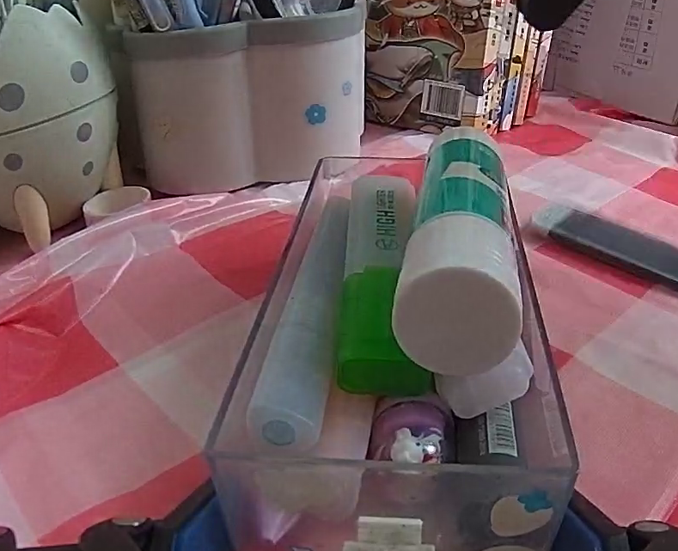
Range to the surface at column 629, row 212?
0.309 m
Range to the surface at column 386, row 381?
0.154 m
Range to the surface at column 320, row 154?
0.328 m
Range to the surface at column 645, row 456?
0.166 m
